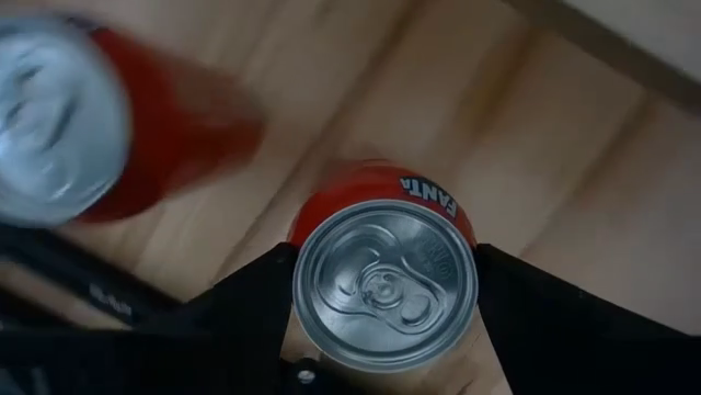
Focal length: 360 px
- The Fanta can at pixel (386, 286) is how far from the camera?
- 10.2 centimetres
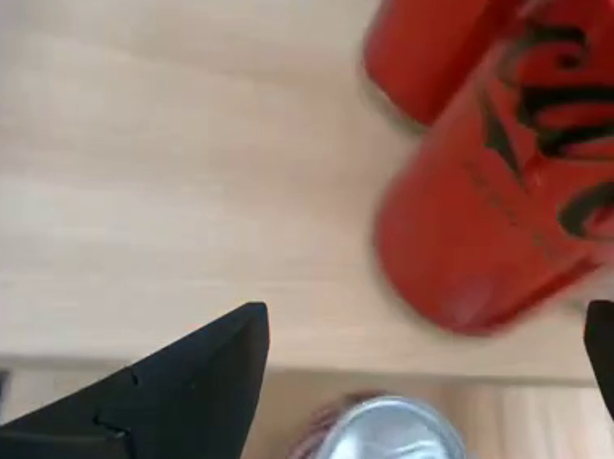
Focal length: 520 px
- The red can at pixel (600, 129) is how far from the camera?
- 10.5 centimetres
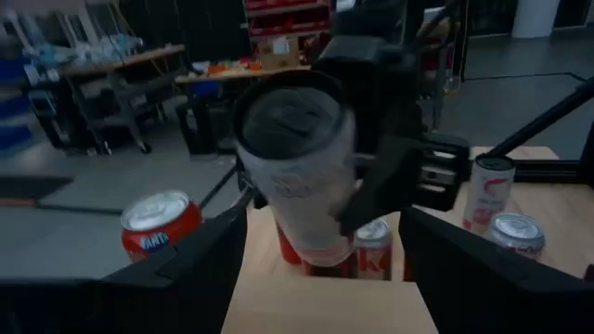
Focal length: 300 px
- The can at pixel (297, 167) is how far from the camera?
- 15.9 centimetres
